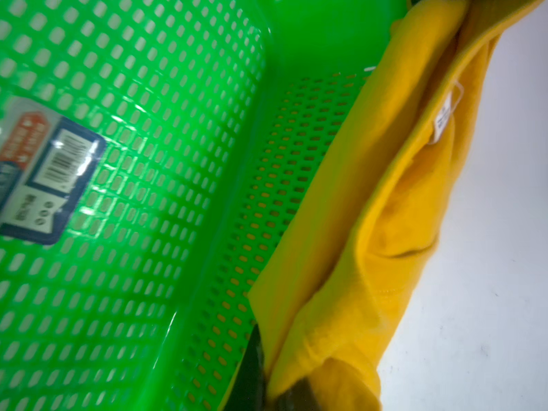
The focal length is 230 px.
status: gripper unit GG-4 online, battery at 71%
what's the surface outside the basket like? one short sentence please it's a plain, whitish surface.
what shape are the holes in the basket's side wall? small rounded rectangles
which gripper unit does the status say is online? GG-4
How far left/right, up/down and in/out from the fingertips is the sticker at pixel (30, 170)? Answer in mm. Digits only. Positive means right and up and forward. [-113, +53, +39]
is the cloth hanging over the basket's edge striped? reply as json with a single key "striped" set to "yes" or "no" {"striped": "no"}
